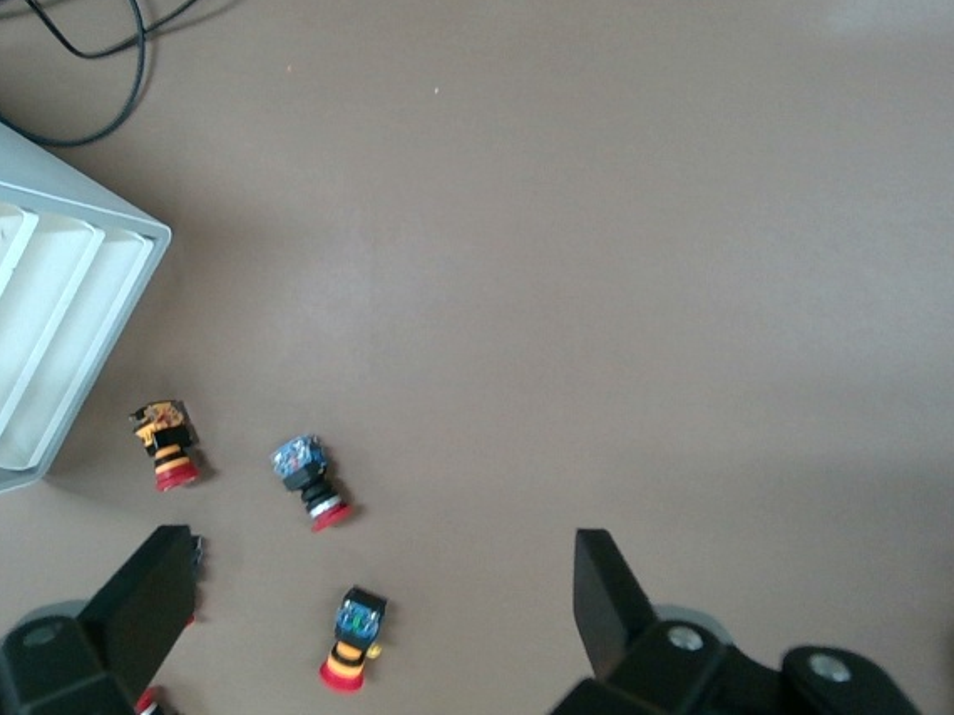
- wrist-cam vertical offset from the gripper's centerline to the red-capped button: down by 0.23 meters
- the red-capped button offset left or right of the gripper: left by 0.04 meters
